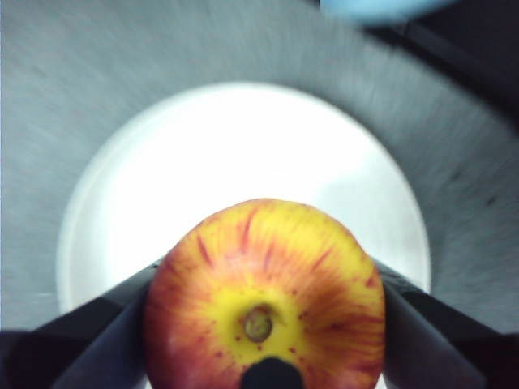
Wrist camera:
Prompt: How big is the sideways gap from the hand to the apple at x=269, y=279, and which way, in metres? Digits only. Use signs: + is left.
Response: -0.001

